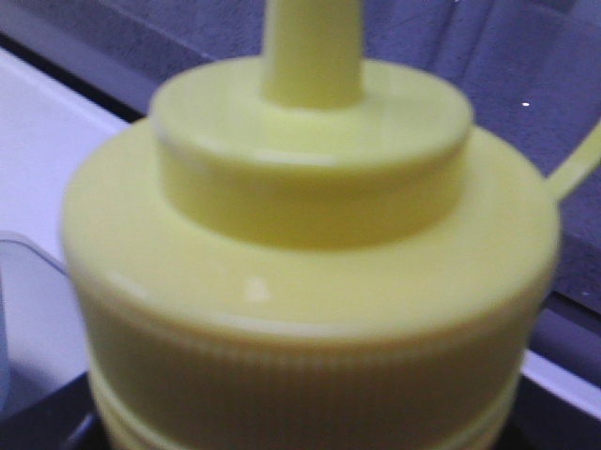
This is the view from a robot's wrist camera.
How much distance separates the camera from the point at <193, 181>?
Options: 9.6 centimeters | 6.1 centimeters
6.1 centimeters
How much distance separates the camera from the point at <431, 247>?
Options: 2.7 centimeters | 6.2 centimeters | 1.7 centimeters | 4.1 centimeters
6.2 centimeters
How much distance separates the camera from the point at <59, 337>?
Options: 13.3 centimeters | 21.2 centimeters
21.2 centimeters
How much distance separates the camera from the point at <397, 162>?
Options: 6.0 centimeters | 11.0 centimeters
6.0 centimeters
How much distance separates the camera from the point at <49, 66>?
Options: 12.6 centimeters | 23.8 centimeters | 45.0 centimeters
45.0 centimeters
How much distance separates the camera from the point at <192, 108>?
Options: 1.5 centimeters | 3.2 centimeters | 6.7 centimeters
6.7 centimeters
